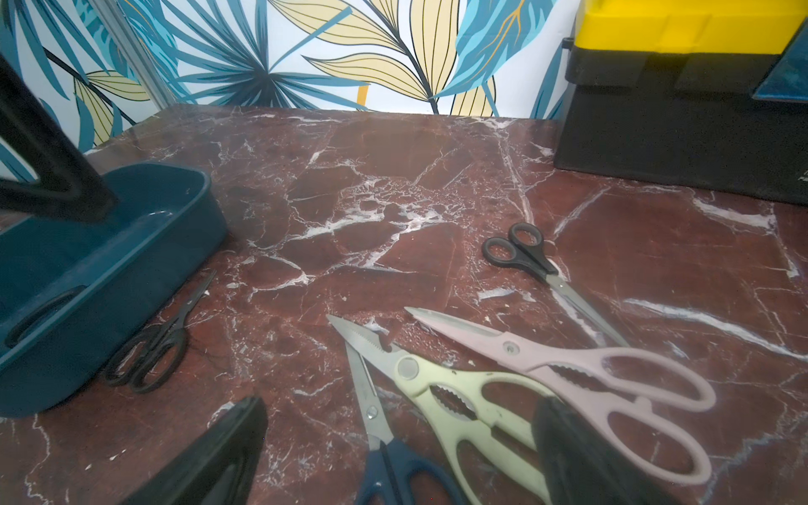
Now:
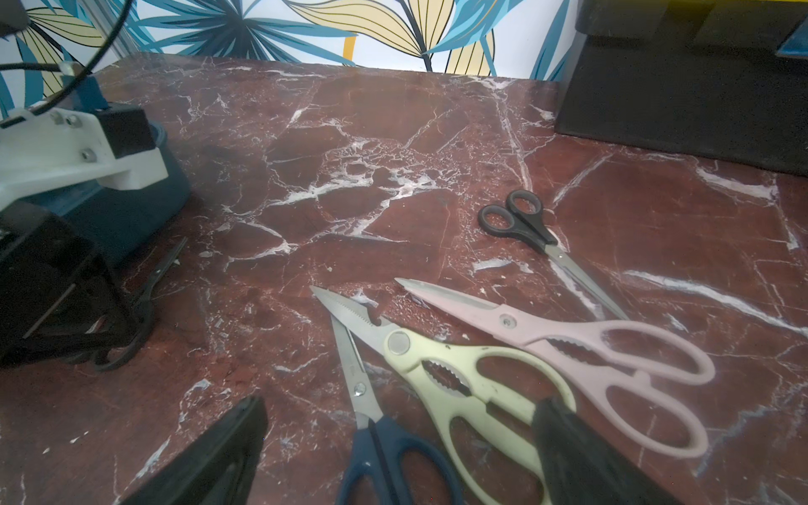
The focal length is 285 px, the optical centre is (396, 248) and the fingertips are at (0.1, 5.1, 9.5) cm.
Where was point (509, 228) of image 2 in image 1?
[512, 259]
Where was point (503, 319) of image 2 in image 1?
[506, 346]
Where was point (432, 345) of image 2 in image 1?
[439, 370]
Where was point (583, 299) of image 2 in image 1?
[585, 327]
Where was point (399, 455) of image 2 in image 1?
[409, 476]
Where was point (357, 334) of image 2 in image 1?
[370, 360]
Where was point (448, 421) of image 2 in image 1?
[455, 444]
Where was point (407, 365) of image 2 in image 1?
[416, 390]
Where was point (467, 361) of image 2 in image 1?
[472, 386]
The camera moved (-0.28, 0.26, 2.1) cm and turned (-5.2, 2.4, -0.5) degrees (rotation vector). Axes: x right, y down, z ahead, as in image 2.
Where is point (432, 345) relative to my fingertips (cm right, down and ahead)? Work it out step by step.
Same point in image 1: (439, 370)
Lens distortion: small
Without the rotation = (439, 370) rotated by (5.2, -2.4, 0.5) degrees = (425, 340)
Disparity in x = 425 − 432 = -7 px, too small to triangulate
Depth ≈ 19.6 cm
Right of the camera ≈ 2.4 cm
Down from the camera ≈ 6.2 cm
Offset = (right, down, depth) − fingertips = (2.4, 6.2, 19.6) − (0.1, 5.1, 9.5) = (2.3, 1.1, 10.1) cm
If I closed now, would that point be between the fingertips? no
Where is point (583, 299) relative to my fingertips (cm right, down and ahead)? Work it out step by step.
Same point in image 1: (585, 327)
Lens distortion: small
Without the rotation = (585, 327) rotated by (5.2, -2.4, 0.5) degrees = (564, 300)
Disparity in x = 564 − 583 = -19 px
Pixels from centre = 564 − 396 = 168 px
Depth = (focal length × move right − pixels from centre × move ahead) / disparity = (285 × (-0.28) − 168 × 2.1) / (-19) = (-79.8 − 352.8) / (-19) = -432.6 / (-19) = 22.8 cm
Right of the camera ≈ 15.0 cm
Down from the camera ≈ 3.9 cm
Offset = (right, down, depth) − fingertips = (15.0, 3.9, 22.8) − (0.1, 5.1, 9.5) = (14.9, -1.2, 13.3) cm
If I closed now, would that point be between the fingertips? no
